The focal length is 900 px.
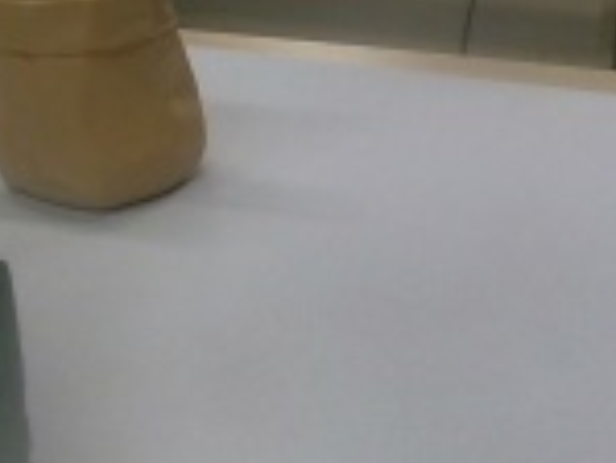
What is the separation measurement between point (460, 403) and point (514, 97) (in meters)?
0.23

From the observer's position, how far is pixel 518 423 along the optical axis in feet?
0.72

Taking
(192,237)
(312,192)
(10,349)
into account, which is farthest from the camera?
(312,192)

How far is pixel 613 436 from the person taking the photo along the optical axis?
21.3 cm

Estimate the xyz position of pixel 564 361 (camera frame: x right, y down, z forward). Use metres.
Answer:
(0.070, 0.036, 0.241)

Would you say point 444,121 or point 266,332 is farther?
point 444,121

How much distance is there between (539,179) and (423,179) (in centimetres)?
4.5

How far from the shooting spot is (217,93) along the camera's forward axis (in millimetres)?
449

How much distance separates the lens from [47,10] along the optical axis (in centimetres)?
31.0

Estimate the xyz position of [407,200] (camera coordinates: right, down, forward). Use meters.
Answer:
(0.038, -0.012, 0.333)

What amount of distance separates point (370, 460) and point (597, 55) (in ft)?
4.65

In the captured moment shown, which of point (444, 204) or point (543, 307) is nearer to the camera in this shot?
point (543, 307)

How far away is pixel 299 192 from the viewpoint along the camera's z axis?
346mm

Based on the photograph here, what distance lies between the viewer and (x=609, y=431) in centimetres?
21.4

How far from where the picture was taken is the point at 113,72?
12.64 inches

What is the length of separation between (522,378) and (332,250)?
0.09m

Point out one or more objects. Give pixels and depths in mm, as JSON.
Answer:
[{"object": "pot", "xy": [80, 76], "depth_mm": 318}]

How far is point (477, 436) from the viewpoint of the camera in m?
0.22
